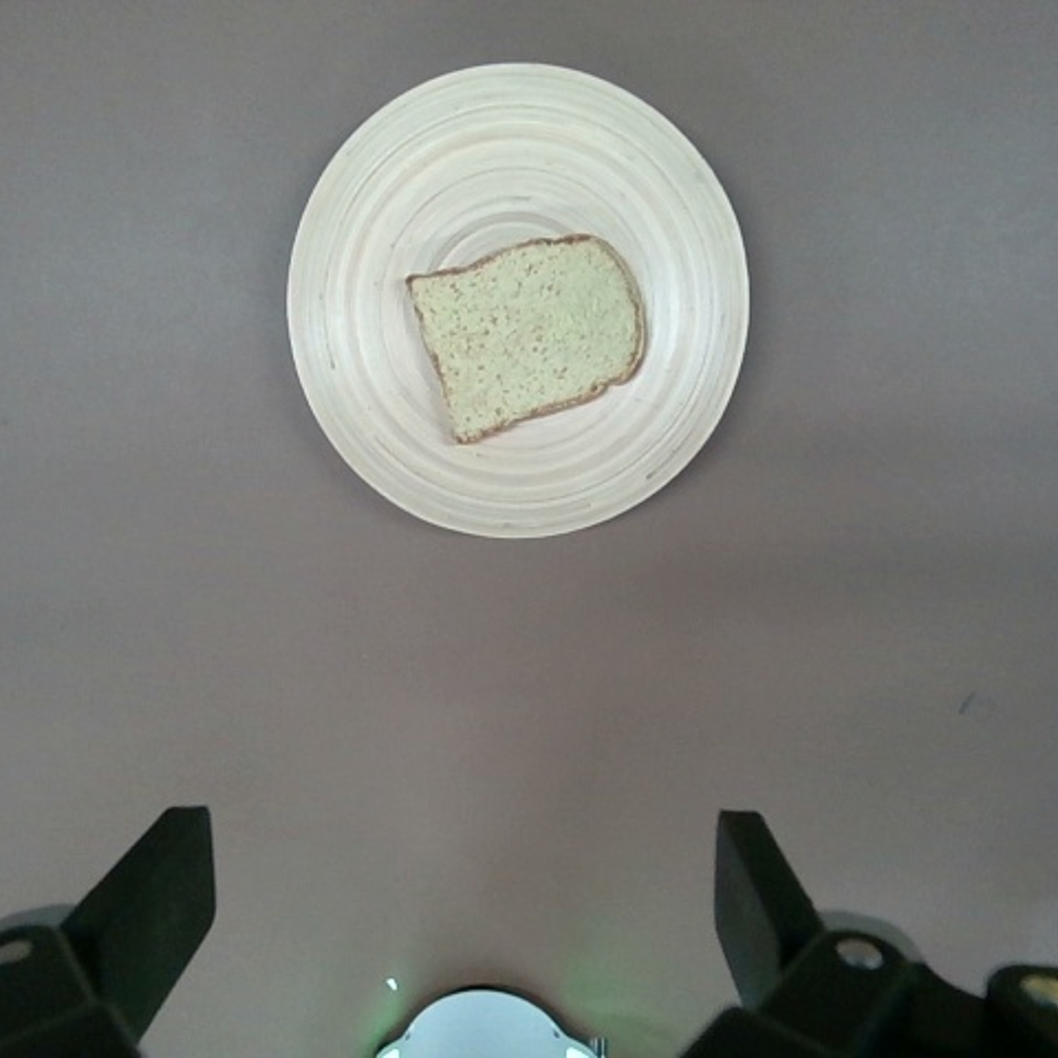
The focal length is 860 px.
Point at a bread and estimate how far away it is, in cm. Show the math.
Pixel: (534, 329)
Edges: (432, 362), (638, 297)
Span in pixels = sqrt((638 - 432)^2 + (362 - 297)^2) = 216 px
Physical span: about 14.5 cm
Distance = focal length * physical span / span in pixels = 860 * 14.5 / 216 = 57.7 cm
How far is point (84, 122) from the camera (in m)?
0.58
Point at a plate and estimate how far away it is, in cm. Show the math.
Pixel: (483, 159)
Edges: (517, 65), (517, 536)
Span in pixels = 536 - 65 = 471 px
Physical span: about 30.7 cm
Distance = focal length * physical span / span in pixels = 860 * 30.7 / 471 = 56.1 cm
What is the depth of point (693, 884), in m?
0.69
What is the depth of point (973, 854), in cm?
67.9
